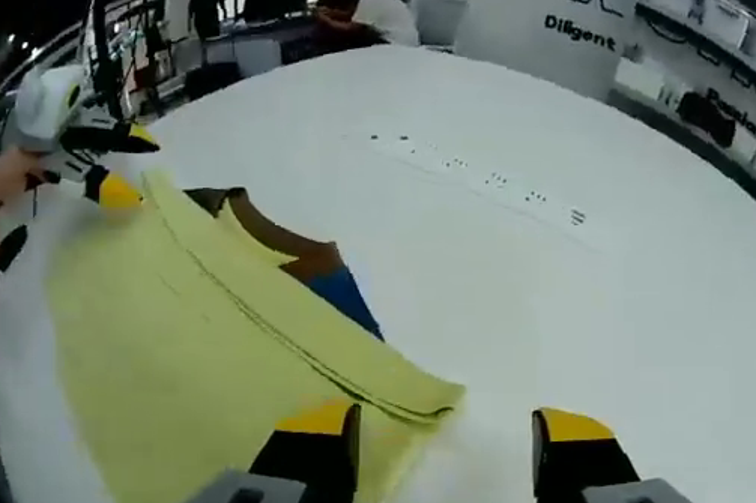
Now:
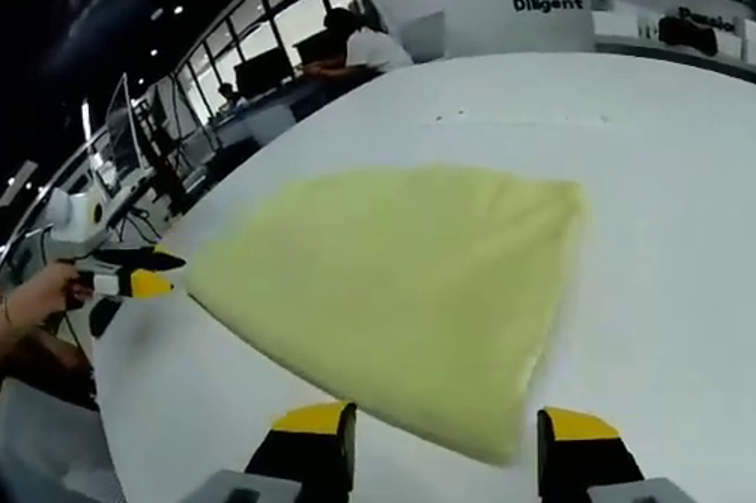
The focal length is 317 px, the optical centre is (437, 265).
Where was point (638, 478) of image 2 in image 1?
on the gripper
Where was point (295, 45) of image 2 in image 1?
out of view
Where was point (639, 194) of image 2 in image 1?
[562, 390]
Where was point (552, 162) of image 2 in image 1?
[468, 284]
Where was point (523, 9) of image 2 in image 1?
[553, 28]
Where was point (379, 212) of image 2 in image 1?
[220, 285]
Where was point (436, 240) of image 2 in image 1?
[252, 379]
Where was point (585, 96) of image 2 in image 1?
[569, 168]
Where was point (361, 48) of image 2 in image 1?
[373, 9]
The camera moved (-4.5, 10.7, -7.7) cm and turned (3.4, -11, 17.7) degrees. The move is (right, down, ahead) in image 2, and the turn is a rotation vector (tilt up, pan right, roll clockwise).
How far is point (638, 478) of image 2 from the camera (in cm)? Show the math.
In image 1: it moves with the camera, so can't triangulate
Estimated depth ≈ 5.5 cm
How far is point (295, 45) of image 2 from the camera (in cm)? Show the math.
In image 1: out of view, so can't triangulate
Estimated depth ≈ 288.7 cm
